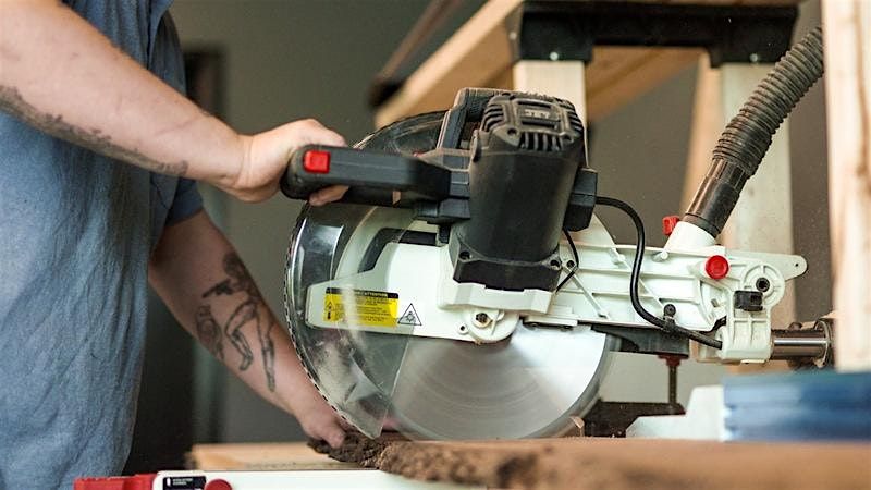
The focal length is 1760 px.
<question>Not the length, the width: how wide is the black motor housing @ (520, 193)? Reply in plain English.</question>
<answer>roughly 0.11 meters</answer>
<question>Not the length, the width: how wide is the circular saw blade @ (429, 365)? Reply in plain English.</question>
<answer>roughly 0.31 meters</answer>
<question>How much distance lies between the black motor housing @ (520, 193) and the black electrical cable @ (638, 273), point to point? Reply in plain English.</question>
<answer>About 0.16 meters.</answer>
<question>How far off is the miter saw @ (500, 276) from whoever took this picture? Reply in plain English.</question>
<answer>Looks like 1.57 meters.</answer>
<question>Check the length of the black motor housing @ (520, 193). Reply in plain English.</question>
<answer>Around 0.17 meters long.</answer>
